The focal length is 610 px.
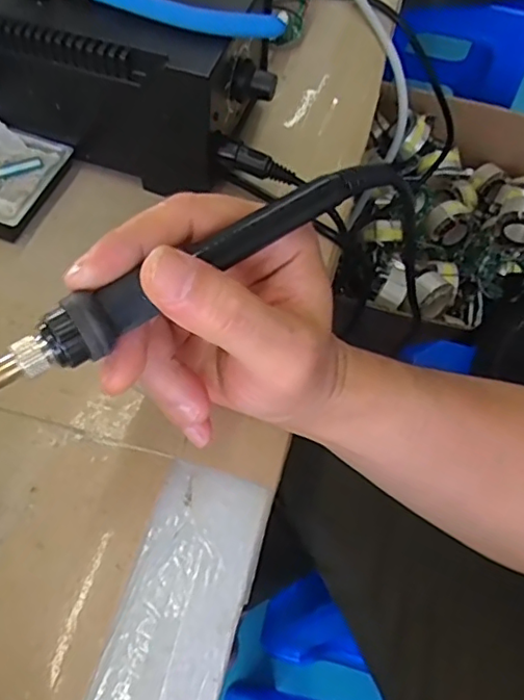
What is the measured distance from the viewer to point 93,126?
1.136 feet

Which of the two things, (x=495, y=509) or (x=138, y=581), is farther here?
(x=495, y=509)

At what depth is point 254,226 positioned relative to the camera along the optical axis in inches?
8.43

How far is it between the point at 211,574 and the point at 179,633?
2.7cm

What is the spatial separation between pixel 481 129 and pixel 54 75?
85.6 cm

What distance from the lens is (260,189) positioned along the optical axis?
372 millimetres

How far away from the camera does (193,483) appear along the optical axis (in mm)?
287

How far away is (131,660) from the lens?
0.810ft

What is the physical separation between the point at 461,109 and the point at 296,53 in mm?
606

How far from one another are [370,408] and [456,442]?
5.6 cm

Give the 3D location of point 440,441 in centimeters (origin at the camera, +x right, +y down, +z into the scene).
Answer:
(8.4, 4.3, 29.7)

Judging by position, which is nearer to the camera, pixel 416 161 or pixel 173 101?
pixel 173 101

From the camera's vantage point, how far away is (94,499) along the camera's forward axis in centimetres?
27.4

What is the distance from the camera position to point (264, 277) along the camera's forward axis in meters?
0.233

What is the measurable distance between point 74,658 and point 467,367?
569mm

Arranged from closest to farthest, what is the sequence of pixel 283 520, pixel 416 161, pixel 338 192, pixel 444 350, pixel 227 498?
pixel 338 192, pixel 227 498, pixel 283 520, pixel 444 350, pixel 416 161

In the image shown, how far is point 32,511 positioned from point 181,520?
6.7cm

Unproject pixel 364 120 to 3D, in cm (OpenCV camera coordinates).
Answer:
(7.1, -16.0, 43.2)

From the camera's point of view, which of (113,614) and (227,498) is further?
(227,498)

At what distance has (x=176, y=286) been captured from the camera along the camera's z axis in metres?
0.187

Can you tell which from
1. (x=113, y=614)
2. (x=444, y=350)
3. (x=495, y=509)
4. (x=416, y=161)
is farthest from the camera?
(x=416, y=161)

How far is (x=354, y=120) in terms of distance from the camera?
0.433 metres

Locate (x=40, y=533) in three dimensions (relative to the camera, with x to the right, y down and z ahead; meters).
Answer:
(-0.097, 0.080, 0.262)
